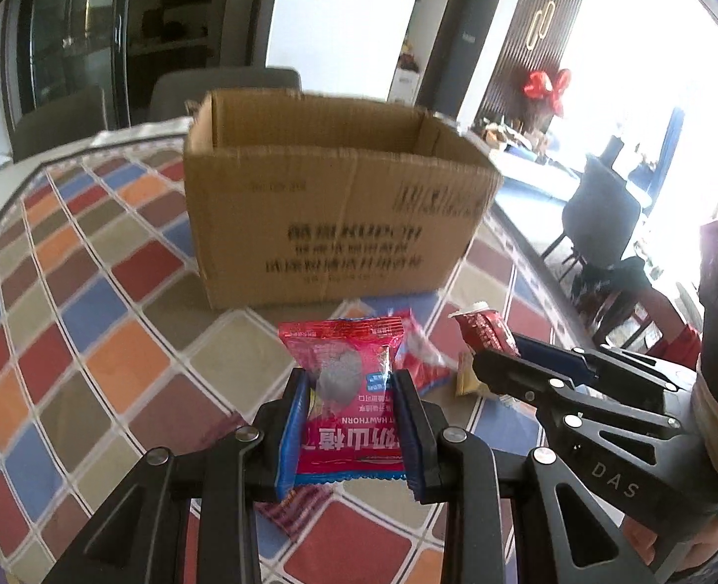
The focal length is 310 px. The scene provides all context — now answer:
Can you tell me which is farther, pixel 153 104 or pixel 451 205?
pixel 153 104

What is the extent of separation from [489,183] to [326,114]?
0.563 ft

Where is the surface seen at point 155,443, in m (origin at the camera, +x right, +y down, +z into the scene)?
(-0.147, 0.109, 0.164)

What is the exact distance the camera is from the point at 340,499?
17.4cm

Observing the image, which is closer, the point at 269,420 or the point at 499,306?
the point at 269,420

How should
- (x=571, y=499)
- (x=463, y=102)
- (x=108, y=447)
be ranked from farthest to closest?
(x=463, y=102)
(x=108, y=447)
(x=571, y=499)

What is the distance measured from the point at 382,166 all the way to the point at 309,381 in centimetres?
13.4

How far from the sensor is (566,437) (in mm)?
81

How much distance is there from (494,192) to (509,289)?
18.2cm

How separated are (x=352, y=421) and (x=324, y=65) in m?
1.460

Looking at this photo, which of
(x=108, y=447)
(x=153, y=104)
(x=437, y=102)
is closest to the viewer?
(x=108, y=447)

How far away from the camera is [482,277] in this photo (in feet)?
1.179

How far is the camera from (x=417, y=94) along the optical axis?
9.879 feet

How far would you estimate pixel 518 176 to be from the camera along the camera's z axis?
2.232 metres

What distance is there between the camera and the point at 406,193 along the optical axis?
0.198 metres

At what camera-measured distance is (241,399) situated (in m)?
0.206

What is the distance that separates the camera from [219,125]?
241mm

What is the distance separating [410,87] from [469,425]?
146.42 inches

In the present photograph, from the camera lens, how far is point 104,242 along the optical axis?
0.264 m

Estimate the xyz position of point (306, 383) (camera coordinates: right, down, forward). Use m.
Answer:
(-0.018, 0.032, 0.102)

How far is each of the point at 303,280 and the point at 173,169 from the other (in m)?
0.331

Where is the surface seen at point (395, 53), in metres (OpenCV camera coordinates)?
(0.179, -1.111, 1.102)

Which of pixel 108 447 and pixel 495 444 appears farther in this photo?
pixel 495 444
